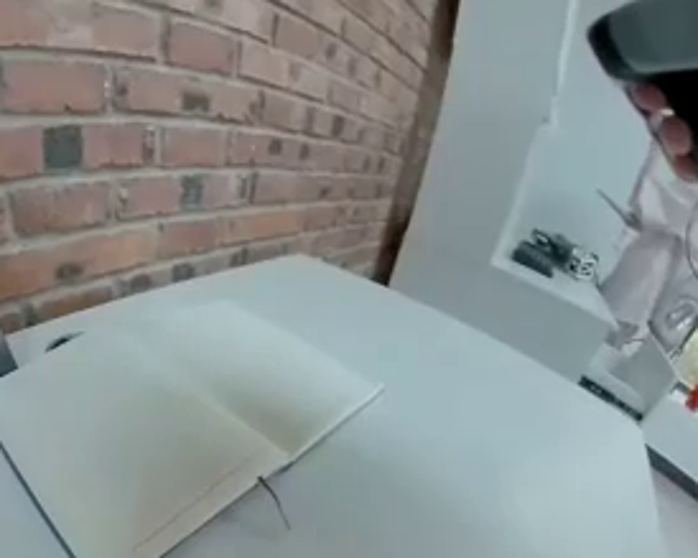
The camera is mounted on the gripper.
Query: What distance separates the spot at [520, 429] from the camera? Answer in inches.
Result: 14.6 inches.
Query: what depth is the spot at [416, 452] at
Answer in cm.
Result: Its depth is about 28.9 centimeters.
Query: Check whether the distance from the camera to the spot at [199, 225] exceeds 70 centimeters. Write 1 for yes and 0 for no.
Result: 0
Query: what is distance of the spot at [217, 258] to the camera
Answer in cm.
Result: 56.9 centimeters or so.
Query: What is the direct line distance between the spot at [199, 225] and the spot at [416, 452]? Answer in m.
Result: approx 0.403 meters
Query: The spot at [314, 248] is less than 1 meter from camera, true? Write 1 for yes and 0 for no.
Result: 1
